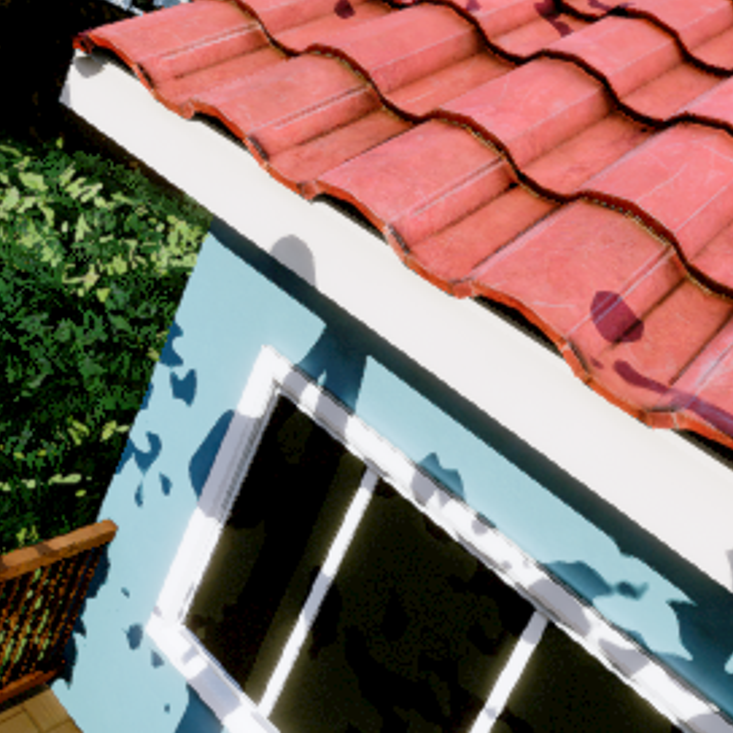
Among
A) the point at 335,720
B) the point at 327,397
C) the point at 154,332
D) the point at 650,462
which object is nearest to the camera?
the point at 650,462

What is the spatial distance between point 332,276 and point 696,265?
3.19ft

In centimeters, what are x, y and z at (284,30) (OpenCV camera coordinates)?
(-30, -120, 294)

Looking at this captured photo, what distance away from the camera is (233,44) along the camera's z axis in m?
2.85

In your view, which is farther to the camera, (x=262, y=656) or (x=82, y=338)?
(x=82, y=338)

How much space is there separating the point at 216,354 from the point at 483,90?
63.1 inches

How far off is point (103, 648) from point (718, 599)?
277 cm

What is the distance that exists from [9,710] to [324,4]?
3378 mm

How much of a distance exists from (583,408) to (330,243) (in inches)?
32.7

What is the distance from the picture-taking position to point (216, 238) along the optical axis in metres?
3.52

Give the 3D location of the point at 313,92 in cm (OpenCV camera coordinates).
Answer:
(-16, -85, 257)

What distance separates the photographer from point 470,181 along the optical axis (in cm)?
234

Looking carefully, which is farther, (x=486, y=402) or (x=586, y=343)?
(x=486, y=402)

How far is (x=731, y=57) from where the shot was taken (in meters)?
2.92

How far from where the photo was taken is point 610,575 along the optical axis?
2.72 metres

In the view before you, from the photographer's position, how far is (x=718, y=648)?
2.55 m

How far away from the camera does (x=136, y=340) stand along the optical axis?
30.4 feet

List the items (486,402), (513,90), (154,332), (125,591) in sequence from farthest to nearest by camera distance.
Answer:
(154,332)
(125,591)
(513,90)
(486,402)

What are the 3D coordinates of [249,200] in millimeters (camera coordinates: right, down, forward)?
(-347, -502, 2548)

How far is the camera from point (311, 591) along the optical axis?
3.47 metres

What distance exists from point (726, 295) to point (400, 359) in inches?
47.8

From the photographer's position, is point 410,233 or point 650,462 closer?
point 650,462

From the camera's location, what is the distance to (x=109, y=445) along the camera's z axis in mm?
7500
